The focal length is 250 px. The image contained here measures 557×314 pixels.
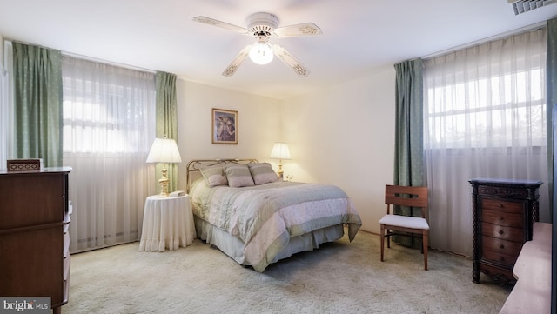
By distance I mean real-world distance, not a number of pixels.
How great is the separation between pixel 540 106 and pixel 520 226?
129 cm

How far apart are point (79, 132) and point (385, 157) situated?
4.33m

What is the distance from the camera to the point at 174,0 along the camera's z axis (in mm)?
2053

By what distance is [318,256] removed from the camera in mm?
3088

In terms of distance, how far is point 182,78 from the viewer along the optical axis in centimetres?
416

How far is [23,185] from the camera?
1.67m

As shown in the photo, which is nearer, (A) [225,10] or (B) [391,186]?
(A) [225,10]

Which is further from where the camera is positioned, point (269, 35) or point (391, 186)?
point (391, 186)

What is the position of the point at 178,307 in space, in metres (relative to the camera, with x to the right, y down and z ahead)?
(-0.81, 1.23, 2.02)

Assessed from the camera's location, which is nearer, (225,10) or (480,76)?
(225,10)

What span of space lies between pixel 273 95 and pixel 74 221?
3.94 metres

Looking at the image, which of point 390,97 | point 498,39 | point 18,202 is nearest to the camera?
point 18,202

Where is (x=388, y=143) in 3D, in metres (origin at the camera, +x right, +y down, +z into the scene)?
(1.69, -0.21, 3.80)

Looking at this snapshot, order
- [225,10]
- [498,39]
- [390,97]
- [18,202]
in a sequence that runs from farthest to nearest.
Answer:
[390,97] > [498,39] > [225,10] > [18,202]

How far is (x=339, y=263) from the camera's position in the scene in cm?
287

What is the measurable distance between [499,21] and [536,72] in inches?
27.0

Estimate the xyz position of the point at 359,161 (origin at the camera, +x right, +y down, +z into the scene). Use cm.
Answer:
(138, 7, 420)

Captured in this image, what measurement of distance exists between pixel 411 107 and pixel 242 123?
2.99m

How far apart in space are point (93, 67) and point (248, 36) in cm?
228

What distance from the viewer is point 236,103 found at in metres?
4.86

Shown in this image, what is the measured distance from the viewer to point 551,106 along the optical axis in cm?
230

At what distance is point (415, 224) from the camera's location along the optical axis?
2764 millimetres

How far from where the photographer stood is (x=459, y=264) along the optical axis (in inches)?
109
